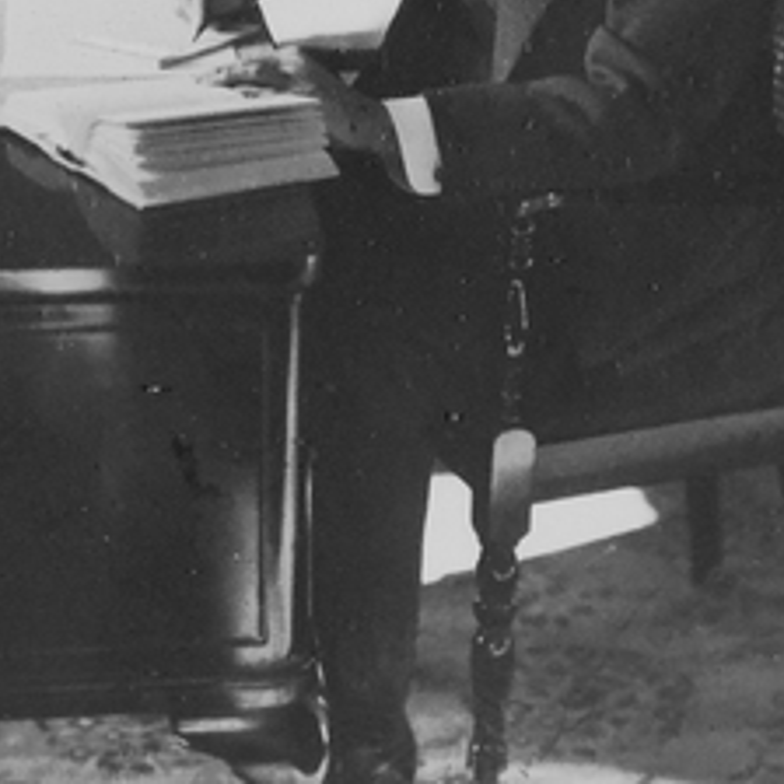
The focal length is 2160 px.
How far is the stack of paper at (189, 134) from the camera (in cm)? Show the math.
Edges: (12, 132), (320, 111)
Actual span: about 26.7 cm
Span in the image = sqrt((320 - 12)^2 + (132 - 111)^2) = 309 px
Distance from the camera = focal length * actual span / span in the image = 2160 * 26.7 / 309 = 186.6 cm
